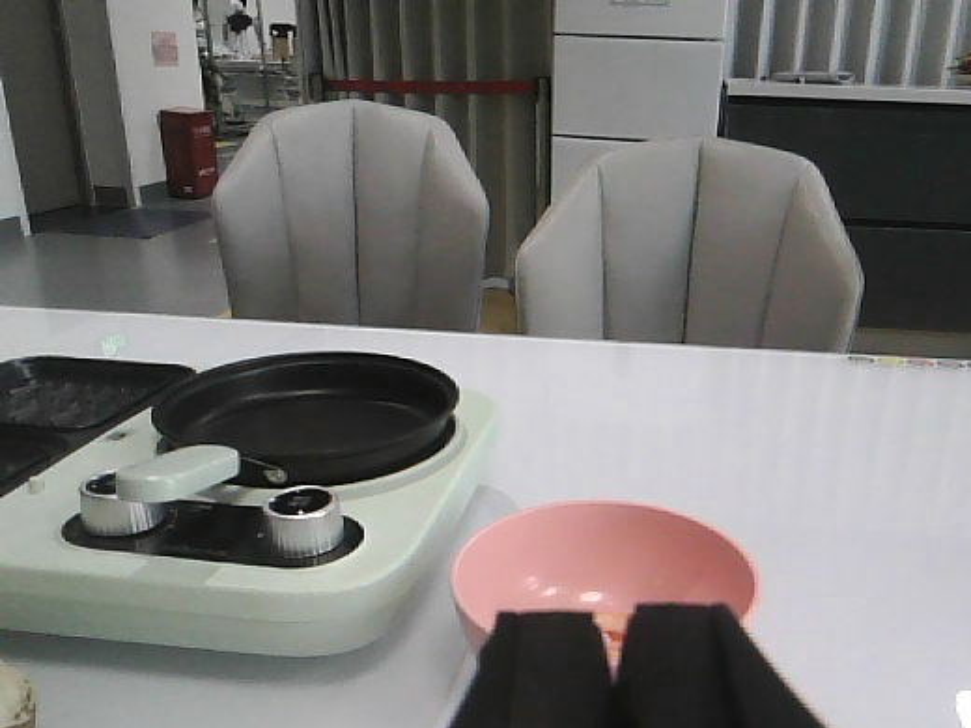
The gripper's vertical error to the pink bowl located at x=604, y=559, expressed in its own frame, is 14.3 centimeters down.
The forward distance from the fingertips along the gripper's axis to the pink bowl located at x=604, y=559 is 29.3 centimeters.
